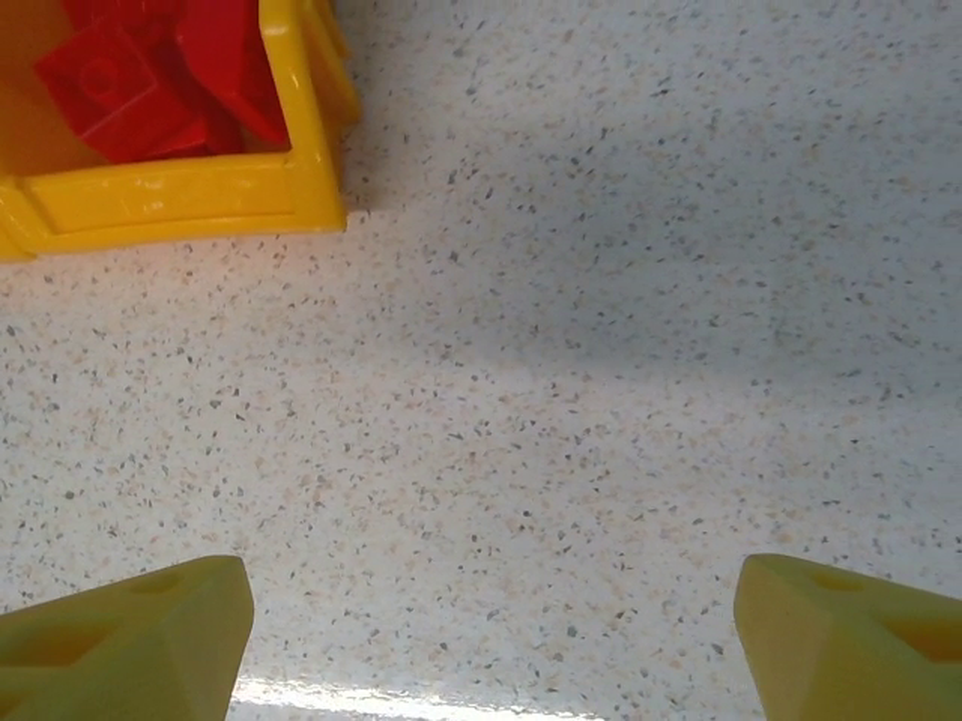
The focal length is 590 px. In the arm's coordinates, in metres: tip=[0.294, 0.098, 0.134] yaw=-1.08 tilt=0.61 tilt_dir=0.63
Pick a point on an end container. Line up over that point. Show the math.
End container: pixel (182, 205)
Going straight down, the gripper lands at: (524, 508)
Gap right in the picture ≈ -0.110 m
Gap up in the picture ≈ 0.104 m
Picture right, in the arm's axes = (cos(yaw), sin(yaw)) = (cos(-1.08), sin(-1.08)) = (0.471, -0.882)
Picture up, in the arm's axes = (-sin(yaw), cos(yaw)) = (0.882, 0.471)
Move = gap right × picture right + gap up × picture up = -0.110 × (0.471, -0.882) + 0.104 × (0.882, 0.471) = (0.040, 0.146) m
Goal = tip + move = (0.294, 0.098) + (0.040, 0.146) = (0.334, 0.244) m
Length of the move = √(0.040² + 0.146²) = 0.151 m
Already lined up (within 0.02 m)? 0.151 ≥ 0.02, so no
